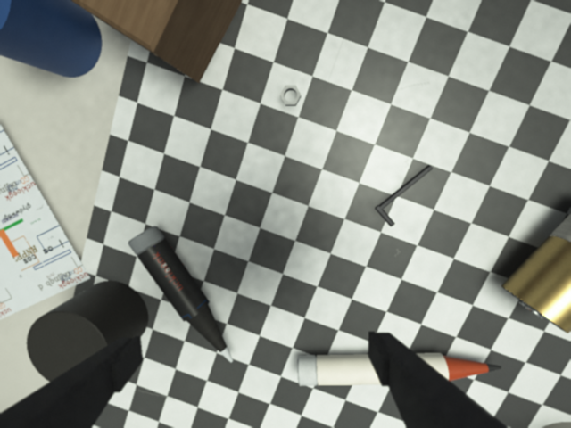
what is distance of the marker @ column 177, row 285 to the camera
a: 0.35 metres
b: 0.72 metres
c: 0.17 metres
c
Which one is more distant from the lens: the spot at column 155, row 367 or the hex key @ column 399, row 193?
a: the spot at column 155, row 367
b: the hex key @ column 399, row 193
a
The hex key @ column 399, row 193 to the spot at column 155, row 367, how far?
a: 0.88 metres
b: 0.41 metres
c: 1.89 metres
d: 0.19 metres
d
